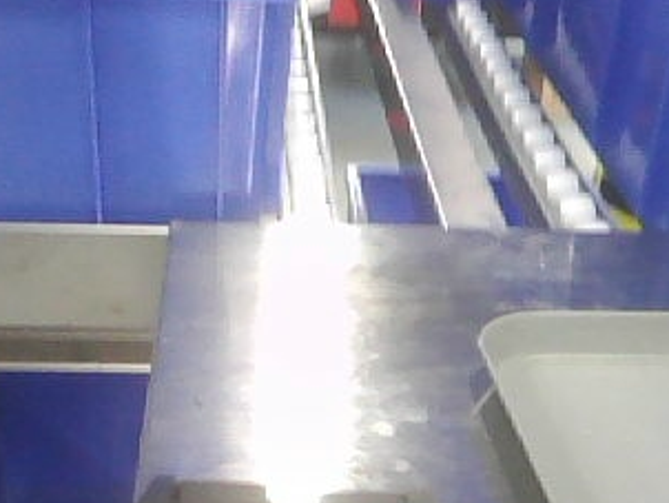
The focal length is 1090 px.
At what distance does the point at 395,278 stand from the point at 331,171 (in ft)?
0.700

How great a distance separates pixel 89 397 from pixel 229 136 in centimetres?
63.5

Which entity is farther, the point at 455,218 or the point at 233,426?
the point at 455,218

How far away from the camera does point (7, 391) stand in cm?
111.2

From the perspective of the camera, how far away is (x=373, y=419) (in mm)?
407

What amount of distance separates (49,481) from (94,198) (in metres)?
0.693

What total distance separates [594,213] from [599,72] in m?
0.103

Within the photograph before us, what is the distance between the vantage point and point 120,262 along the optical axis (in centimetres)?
59.1

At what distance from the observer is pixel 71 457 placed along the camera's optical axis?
1190 mm

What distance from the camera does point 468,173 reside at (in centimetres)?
67.1

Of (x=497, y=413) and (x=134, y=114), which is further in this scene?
(x=134, y=114)

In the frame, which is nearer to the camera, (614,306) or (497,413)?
(497,413)

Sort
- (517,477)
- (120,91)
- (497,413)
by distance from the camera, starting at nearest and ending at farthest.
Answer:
(517,477) < (497,413) < (120,91)

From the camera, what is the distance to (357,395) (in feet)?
1.383

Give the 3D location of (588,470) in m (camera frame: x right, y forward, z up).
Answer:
(0.086, 0.378, -0.075)

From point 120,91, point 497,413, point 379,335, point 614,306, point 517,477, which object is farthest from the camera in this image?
point 120,91

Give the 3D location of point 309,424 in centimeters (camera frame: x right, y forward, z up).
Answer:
(-0.9, 40.1, -6.4)

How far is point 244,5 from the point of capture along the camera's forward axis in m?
0.537

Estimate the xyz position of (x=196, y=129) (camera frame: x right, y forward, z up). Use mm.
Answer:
(-72, 569, 63)

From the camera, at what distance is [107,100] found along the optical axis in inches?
21.80

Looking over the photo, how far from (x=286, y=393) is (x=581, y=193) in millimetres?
355

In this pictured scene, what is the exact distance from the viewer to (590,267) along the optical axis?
21.77 inches

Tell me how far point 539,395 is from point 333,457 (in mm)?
90
